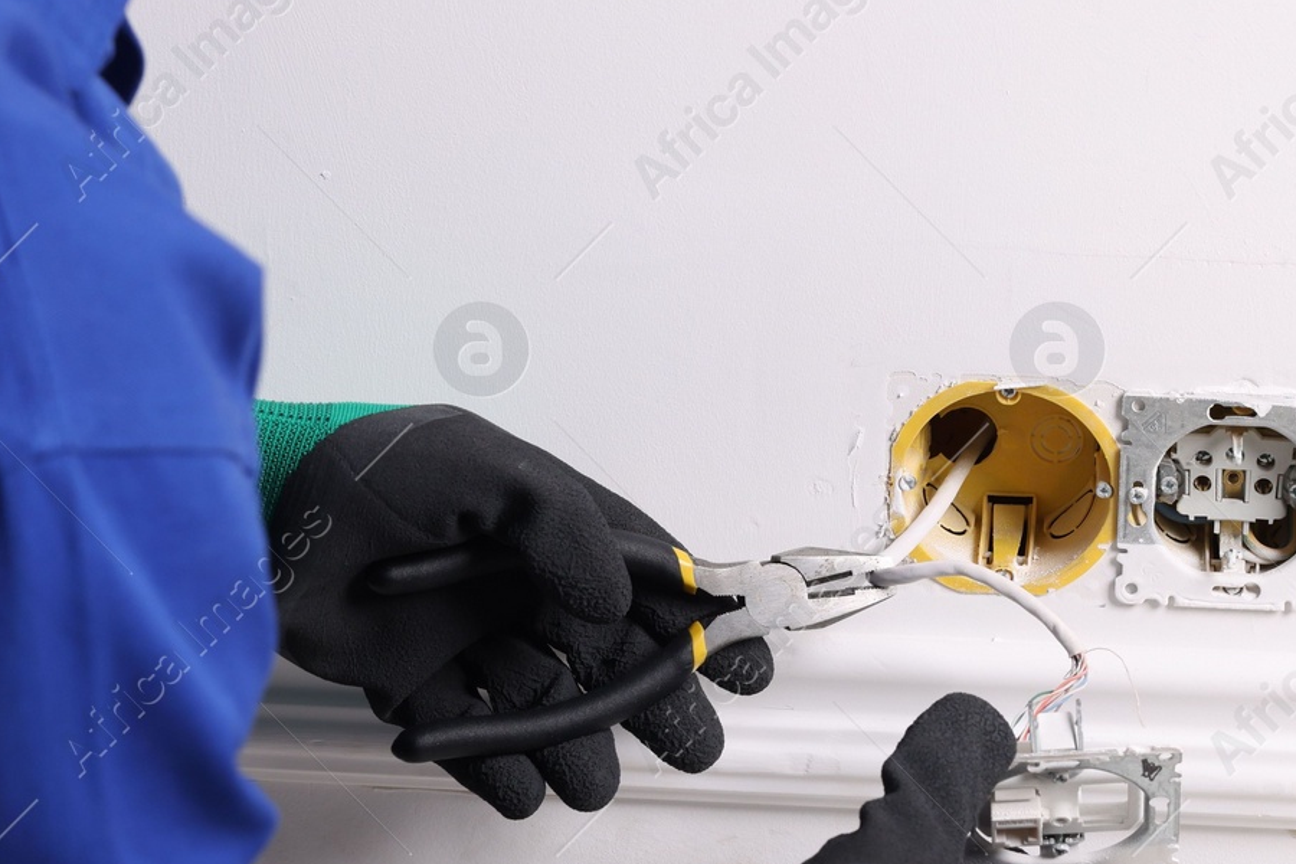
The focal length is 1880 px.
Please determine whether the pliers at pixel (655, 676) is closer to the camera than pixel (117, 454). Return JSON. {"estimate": false}
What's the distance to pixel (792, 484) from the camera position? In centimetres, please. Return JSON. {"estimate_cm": 60.7}
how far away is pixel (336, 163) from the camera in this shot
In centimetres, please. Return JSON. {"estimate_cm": 59.0}
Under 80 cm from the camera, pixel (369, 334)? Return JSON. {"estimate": true}
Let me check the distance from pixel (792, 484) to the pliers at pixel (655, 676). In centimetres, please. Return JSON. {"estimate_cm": 11.0}
